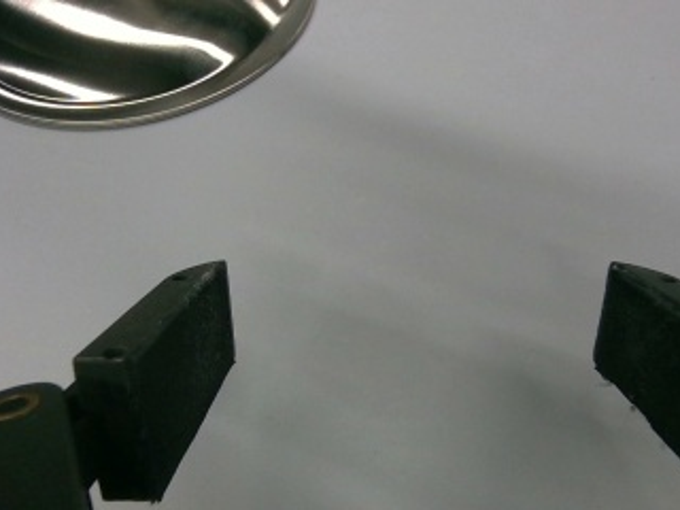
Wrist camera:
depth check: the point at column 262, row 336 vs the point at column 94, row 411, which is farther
the point at column 262, row 336

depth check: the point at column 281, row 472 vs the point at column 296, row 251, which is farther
the point at column 296, row 251

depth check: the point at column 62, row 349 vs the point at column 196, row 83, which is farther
the point at column 196, row 83

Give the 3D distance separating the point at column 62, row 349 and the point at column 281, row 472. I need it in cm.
6.5cm

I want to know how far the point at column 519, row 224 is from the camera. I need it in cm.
13.2cm

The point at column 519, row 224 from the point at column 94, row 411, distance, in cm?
11.3cm

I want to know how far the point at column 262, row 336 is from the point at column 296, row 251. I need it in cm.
2.6cm

